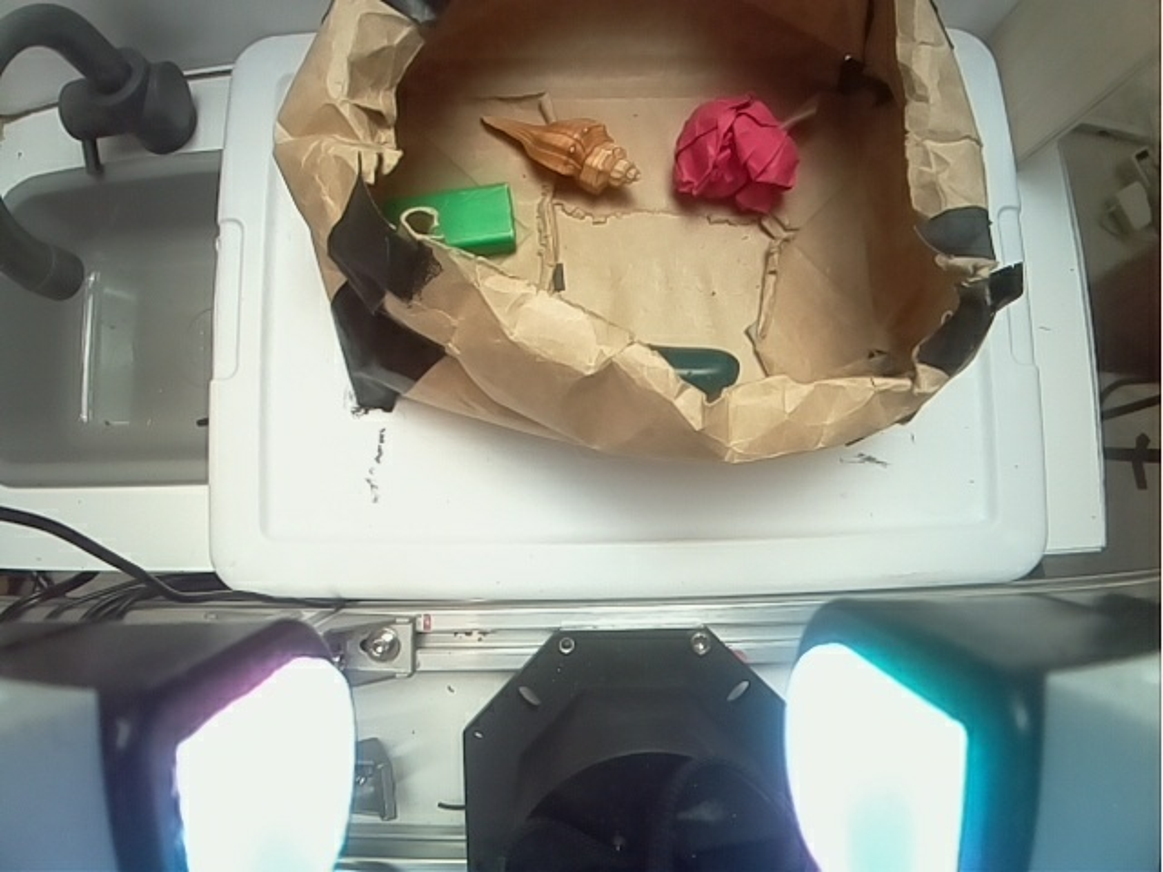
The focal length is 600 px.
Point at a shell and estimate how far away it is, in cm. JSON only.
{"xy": [564, 149], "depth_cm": 27.6}
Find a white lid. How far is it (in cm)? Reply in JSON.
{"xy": [636, 518], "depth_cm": 29.3}
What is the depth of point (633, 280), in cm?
29.2
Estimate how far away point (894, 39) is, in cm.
19.8
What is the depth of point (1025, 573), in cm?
28.9
